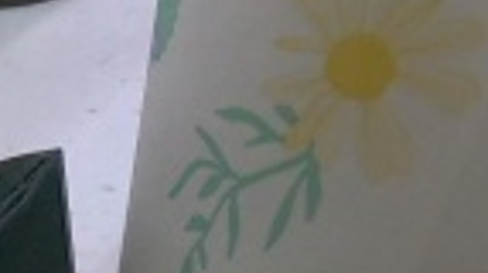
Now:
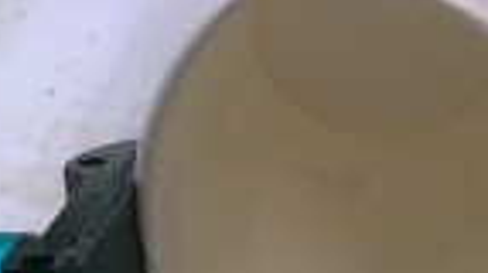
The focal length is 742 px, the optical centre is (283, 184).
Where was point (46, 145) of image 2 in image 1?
out of view
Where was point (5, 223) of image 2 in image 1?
out of view
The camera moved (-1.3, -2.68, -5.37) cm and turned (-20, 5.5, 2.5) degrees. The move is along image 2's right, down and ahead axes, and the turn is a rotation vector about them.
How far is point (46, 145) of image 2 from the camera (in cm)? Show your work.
Same point in image 1: out of view, so can't triangulate
Depth ~ 26.8 cm
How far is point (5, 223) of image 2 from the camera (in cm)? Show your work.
Same point in image 1: out of view, so can't triangulate
Depth ~ 24.9 cm
